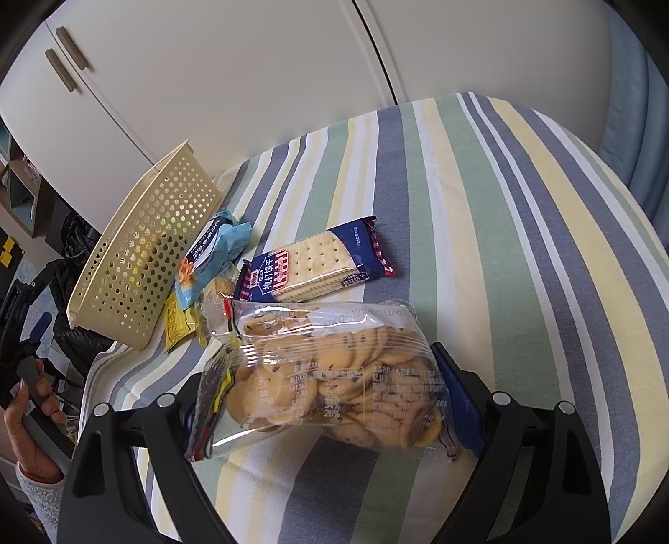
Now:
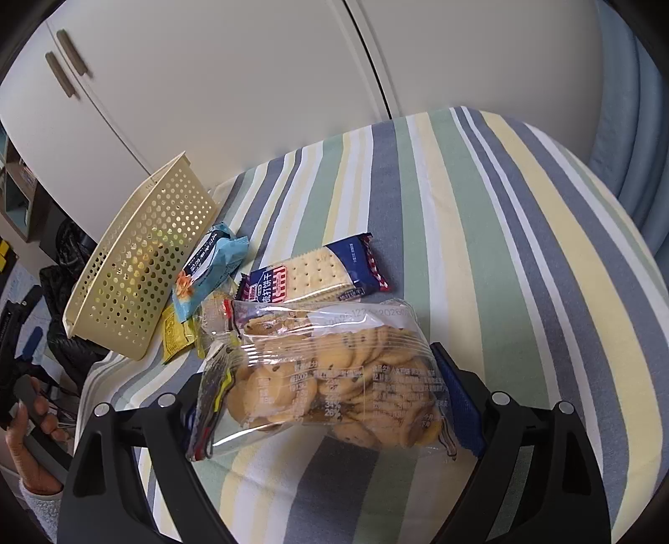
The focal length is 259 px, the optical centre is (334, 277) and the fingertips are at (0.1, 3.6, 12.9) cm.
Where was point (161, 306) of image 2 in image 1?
[164, 295]
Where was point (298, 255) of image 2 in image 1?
[301, 239]
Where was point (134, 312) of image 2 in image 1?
[137, 301]
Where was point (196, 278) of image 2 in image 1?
[198, 264]
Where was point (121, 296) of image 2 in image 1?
[124, 285]
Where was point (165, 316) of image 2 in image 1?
[168, 304]
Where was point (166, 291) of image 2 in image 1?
[169, 280]
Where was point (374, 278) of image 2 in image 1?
[379, 262]
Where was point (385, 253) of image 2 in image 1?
[390, 237]
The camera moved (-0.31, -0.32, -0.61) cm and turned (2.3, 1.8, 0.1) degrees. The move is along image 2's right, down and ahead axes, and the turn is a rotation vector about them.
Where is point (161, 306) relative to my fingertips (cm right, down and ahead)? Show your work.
Same point in image 1: (164, 295)
Lens distortion: too large to triangulate
Estimated depth ~ 25.9 cm
Right of the camera ~ -20.9 cm
Down from the camera ~ 3.5 cm
Offset = (right, down, depth) - fingertips = (-20.9, 3.5, 25.9) - (0.1, 3.6, 12.9) = (-21.0, -0.1, 13.0) cm
Between the fingers? no
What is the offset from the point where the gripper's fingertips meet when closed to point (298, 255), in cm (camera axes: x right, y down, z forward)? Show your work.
Same point in image 1: (301, 239)
Lens distortion: small
Corrected for the turn = (301, 239) rotated by (-2.3, -1.8, -0.1) degrees = (293, 249)
Parallax in y = 249 - 255 = -6 px, too small to triangulate
Estimated depth ~ 19.7 cm
Right of the camera = (x - centre x) * depth / focal length = (298 - 334) * 19.7 / 259 = -2.7 cm
Down from the camera = (y - centre y) * depth / focal length = (255 - 277) * 19.7 / 259 = -1.7 cm
Offset = (right, down, depth) - fingertips = (-2.7, -1.7, 19.7) - (0.1, 3.6, 12.9) = (-2.8, -5.3, 6.8) cm
Between the fingers? no
